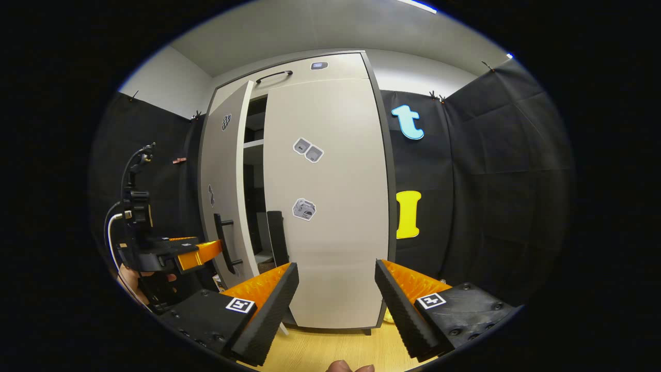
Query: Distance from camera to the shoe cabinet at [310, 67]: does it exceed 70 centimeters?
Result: No
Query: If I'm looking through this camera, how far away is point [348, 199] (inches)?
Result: 12.5 inches
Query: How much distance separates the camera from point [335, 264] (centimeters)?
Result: 32.4 centimeters
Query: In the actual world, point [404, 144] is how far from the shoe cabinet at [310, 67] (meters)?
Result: 0.779 meters
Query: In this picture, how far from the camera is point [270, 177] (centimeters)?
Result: 32.8 centimeters
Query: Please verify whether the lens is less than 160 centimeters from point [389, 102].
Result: Yes
